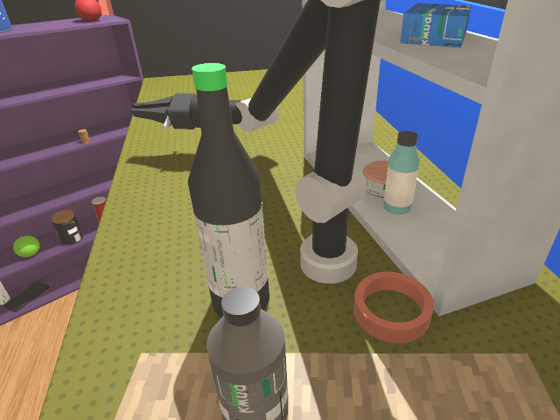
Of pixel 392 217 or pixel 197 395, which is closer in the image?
pixel 197 395

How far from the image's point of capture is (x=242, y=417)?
0.358 m

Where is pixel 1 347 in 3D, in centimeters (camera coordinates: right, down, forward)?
(-97.9, 48.6, 147.6)

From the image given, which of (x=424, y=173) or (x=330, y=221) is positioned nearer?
(x=330, y=221)

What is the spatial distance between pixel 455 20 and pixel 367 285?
0.341 metres

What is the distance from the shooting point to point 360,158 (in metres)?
0.825

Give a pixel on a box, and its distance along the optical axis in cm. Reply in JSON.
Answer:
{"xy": [435, 24], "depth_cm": 47.2}

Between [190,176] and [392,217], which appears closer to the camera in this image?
[190,176]

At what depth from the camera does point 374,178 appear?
27.09 inches

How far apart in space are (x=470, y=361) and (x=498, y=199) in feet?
0.606

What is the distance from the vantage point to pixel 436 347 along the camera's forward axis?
1.498ft

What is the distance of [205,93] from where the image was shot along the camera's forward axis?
1.209 feet

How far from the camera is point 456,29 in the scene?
0.465 meters

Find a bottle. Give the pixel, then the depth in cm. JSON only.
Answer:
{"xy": [402, 174], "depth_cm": 61.2}

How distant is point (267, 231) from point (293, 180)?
0.558ft

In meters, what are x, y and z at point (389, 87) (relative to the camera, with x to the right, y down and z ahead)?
(0.371, -0.416, 1.326)

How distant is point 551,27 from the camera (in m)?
0.314

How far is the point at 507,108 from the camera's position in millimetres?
346

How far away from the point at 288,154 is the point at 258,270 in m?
0.458
